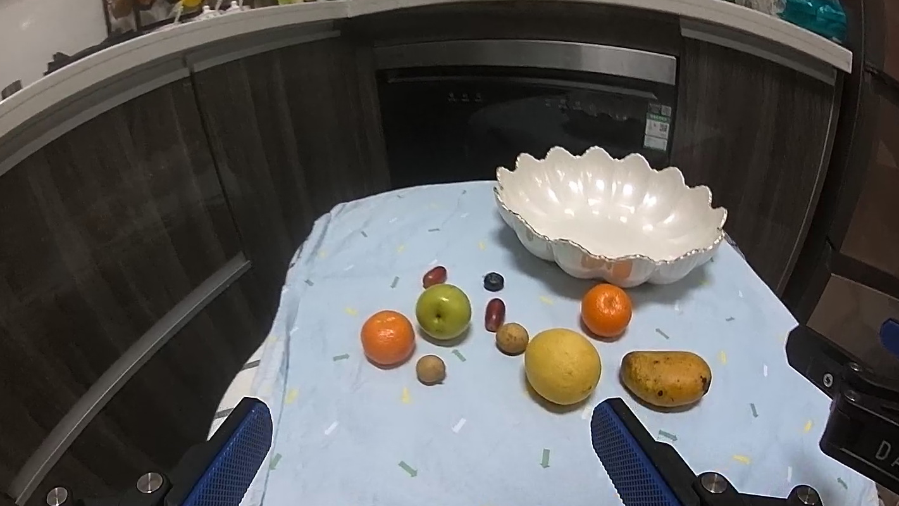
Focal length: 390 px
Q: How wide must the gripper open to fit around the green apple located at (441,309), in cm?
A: Roughly 4.6 cm.
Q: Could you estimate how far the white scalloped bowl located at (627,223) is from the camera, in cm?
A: Close to 46.3 cm.
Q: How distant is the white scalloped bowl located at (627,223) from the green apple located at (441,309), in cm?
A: About 30.6 cm apart.
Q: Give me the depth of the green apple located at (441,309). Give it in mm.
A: Its depth is about 321 mm.
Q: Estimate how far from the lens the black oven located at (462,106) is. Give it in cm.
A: 69.3 cm from the camera.
